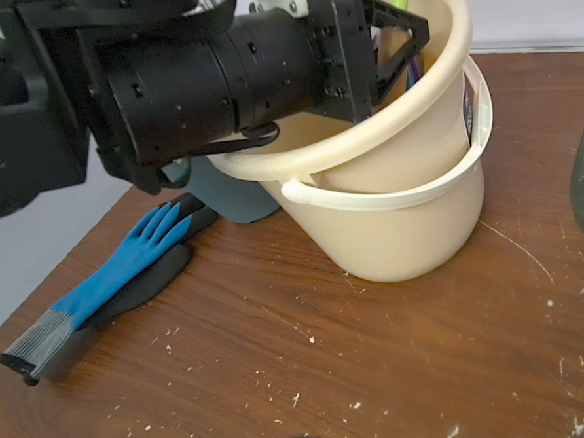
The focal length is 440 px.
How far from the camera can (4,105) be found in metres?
0.233

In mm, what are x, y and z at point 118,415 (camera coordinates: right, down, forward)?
(-155, 177, 503)

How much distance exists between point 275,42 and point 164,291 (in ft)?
1.304

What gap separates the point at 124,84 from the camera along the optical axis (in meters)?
0.237

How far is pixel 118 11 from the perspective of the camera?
0.220m

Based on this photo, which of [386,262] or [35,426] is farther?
[35,426]

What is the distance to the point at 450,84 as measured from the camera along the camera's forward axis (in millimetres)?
279

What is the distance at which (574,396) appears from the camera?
0.272 m

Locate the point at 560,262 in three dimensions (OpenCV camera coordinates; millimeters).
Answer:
(229, 36, 335)

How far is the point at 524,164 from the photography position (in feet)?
1.385

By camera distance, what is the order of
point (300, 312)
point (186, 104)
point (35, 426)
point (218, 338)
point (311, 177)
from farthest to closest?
point (35, 426) > point (218, 338) > point (300, 312) > point (311, 177) > point (186, 104)

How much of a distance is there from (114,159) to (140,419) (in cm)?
30.7

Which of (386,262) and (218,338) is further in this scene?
(218,338)

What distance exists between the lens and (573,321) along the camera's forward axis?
11.86 inches

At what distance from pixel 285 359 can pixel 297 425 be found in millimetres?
64

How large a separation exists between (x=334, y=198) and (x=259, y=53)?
0.299 ft

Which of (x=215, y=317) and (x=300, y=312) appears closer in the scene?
(x=300, y=312)

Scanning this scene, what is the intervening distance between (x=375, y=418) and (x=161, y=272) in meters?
0.338

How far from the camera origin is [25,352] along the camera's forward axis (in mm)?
595

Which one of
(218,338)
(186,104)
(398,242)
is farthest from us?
(218,338)

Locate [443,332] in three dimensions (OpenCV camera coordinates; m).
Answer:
(0.128, 0.091, 0.359)

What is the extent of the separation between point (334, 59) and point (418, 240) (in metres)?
0.154

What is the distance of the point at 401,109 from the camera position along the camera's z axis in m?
0.262
